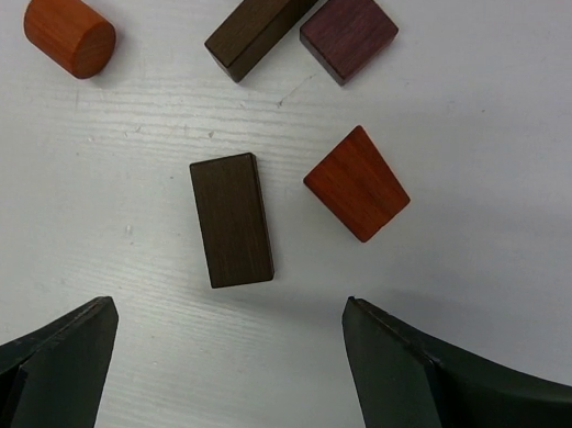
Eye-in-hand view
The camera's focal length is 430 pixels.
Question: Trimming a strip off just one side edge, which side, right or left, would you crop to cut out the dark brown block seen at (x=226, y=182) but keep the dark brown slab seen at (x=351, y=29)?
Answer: Left

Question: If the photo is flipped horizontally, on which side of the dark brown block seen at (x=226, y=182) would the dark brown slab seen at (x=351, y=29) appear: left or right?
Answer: Left

